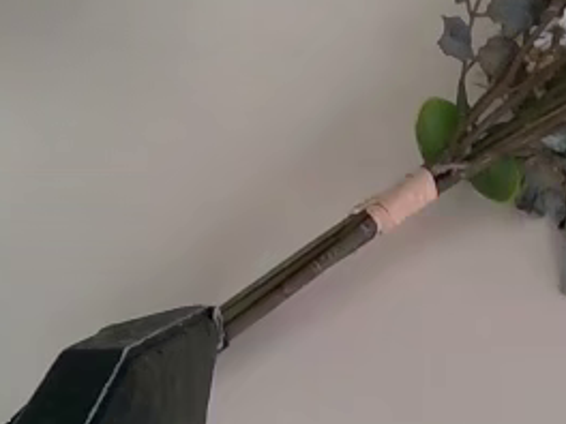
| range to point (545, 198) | 30.6 centimetres |
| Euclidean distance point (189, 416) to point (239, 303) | 16.7 centimetres |
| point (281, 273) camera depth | 26.6 centimetres |
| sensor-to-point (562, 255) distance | 30.4 centimetres |
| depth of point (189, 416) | 9.5 centimetres |
